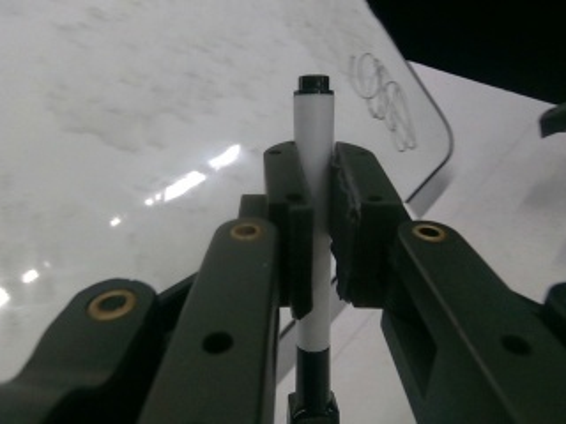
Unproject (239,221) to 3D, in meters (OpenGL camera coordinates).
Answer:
(-0.009, -0.002, -0.083)

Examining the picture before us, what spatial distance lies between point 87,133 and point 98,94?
2.3cm

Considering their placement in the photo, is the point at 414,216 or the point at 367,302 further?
the point at 414,216

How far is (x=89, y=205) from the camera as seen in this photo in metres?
0.185

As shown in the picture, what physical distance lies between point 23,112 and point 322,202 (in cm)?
15.9

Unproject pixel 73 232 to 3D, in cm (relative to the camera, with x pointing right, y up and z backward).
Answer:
(-9.8, -1.0, -17.9)

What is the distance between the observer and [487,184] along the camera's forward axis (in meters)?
0.346

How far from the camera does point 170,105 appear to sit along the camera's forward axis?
0.717ft

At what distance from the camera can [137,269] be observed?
0.188m

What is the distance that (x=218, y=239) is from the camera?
0.253 feet

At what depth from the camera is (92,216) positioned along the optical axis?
18.5cm

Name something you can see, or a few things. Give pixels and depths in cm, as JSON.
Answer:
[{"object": "white marker", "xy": [312, 133], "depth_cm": 10.6}]

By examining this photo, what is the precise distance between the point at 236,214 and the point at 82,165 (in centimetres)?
8.2

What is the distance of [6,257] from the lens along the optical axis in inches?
6.48

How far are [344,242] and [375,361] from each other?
167mm

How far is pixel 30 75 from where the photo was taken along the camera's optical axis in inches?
7.40

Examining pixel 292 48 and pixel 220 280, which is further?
pixel 292 48

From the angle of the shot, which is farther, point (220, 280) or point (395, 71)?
point (395, 71)
